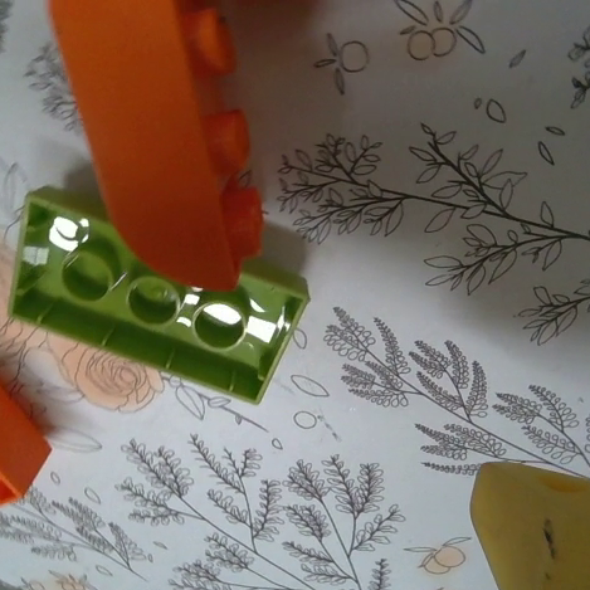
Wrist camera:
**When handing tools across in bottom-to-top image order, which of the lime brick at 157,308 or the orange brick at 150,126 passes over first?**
The lime brick.

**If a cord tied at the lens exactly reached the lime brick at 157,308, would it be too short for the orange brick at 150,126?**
No.

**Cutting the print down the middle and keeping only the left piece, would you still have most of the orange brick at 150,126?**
Yes.

